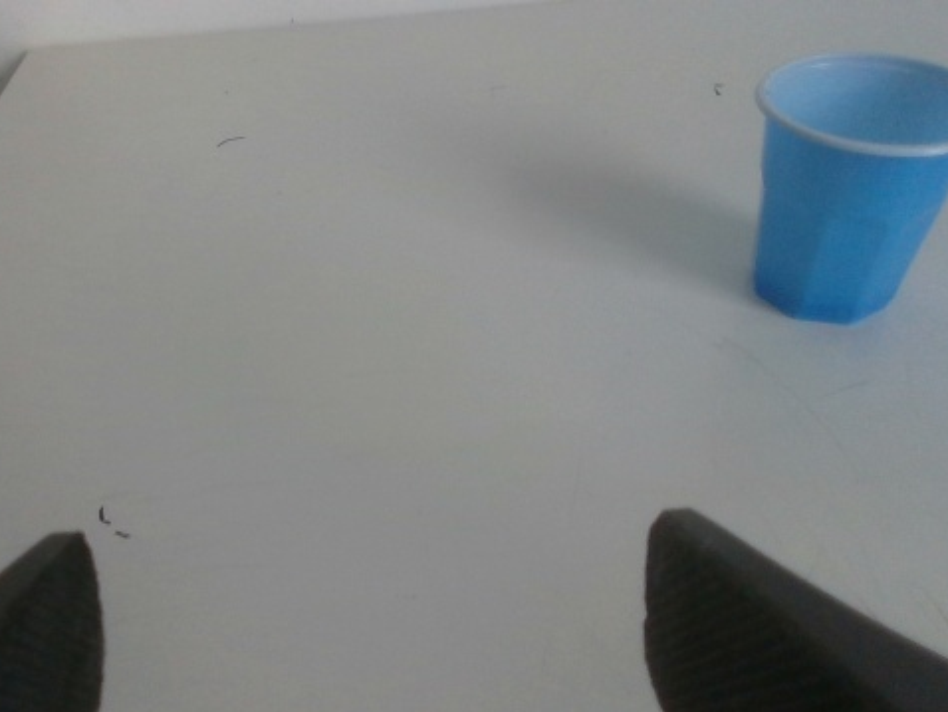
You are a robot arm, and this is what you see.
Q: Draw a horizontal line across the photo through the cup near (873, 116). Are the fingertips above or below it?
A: In the photo, the fingertips are below the cup near (873, 116).
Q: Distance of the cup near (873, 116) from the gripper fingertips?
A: Measured from the fingertips, the cup is 0.298 m away.
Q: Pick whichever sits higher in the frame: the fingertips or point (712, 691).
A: The fingertips are higher in the frame.
